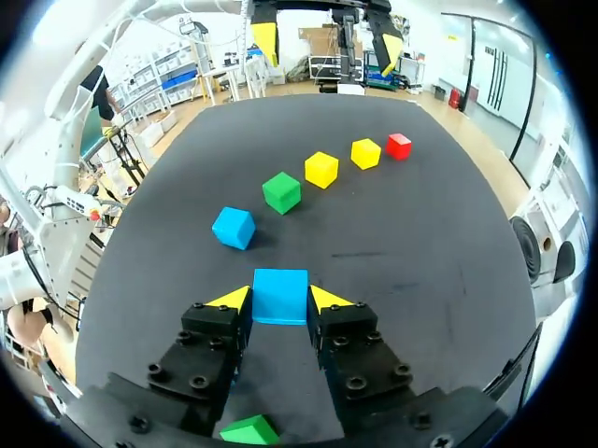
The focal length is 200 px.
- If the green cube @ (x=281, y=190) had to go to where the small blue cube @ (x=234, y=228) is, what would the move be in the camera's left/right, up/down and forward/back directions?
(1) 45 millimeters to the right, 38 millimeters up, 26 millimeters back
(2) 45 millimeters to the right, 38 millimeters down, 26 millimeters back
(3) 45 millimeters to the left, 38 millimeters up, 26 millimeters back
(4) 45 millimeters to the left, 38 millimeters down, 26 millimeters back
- (4)
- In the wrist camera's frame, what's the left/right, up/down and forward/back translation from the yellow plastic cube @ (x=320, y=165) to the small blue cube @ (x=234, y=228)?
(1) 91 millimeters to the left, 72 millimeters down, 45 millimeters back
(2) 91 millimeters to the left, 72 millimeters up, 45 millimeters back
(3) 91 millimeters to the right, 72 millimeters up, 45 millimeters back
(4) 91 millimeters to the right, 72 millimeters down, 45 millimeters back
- (1)
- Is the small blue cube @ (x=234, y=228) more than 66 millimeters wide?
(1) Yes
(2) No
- (2)
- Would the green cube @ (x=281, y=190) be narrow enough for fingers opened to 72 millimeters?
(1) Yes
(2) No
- (1)
